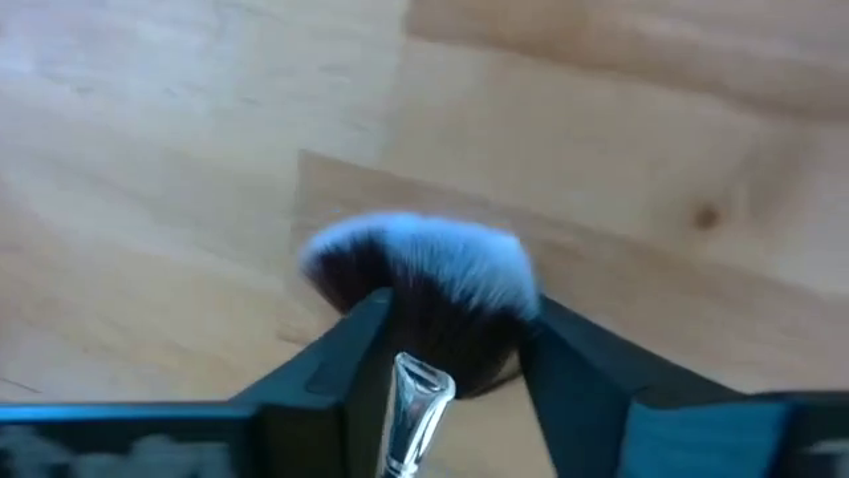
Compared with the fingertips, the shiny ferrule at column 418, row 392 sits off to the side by 11 mm to the left.
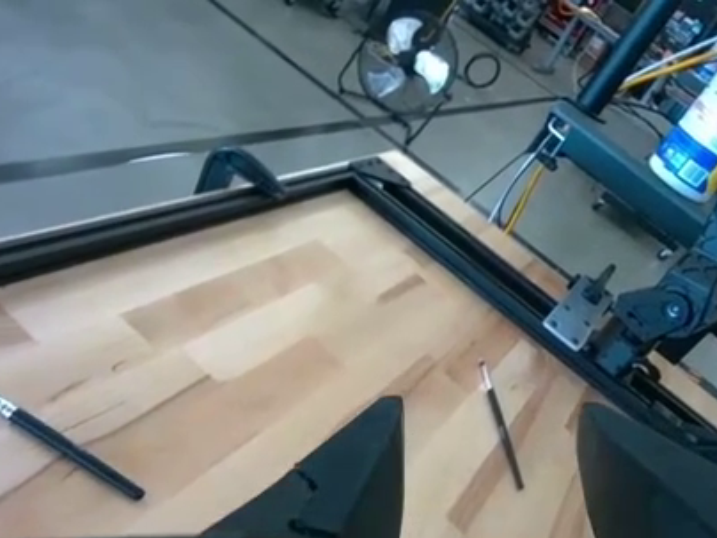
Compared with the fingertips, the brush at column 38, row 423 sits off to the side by 237 mm to the left.
